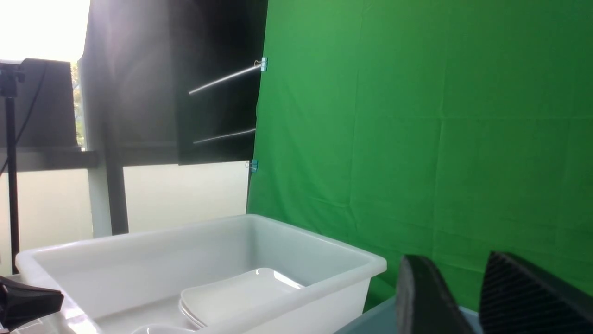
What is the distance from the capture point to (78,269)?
2.376 ft

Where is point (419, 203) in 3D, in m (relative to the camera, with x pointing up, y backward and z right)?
(-0.053, -0.767, 0.208)

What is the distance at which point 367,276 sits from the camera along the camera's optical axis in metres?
0.72

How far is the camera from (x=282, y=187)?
1007mm

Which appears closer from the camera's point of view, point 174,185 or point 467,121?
point 467,121

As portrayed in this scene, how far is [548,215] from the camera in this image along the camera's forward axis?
2.055 feet

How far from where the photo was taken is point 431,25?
0.74 meters

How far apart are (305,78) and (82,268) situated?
58.2 cm

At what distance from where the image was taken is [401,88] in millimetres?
781

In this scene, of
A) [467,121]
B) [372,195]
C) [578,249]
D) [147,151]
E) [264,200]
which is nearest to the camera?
[578,249]

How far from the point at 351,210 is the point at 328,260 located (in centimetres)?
11.1

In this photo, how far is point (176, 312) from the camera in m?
0.82

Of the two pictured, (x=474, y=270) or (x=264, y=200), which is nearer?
(x=474, y=270)

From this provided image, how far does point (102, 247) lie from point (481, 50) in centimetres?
72.8

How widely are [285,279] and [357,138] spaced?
341 mm

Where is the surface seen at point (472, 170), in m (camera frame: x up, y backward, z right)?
(0.007, -0.698, 0.277)

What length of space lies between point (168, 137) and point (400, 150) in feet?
2.58

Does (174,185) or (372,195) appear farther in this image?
(174,185)

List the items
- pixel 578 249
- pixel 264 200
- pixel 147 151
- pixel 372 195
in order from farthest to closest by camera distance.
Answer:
1. pixel 147 151
2. pixel 264 200
3. pixel 372 195
4. pixel 578 249

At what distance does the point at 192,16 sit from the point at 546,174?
3.585 ft

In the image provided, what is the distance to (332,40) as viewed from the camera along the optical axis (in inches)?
34.99

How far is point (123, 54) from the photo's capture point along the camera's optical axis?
1162 millimetres

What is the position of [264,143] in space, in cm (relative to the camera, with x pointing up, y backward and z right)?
(7.9, -104.8, -10.2)
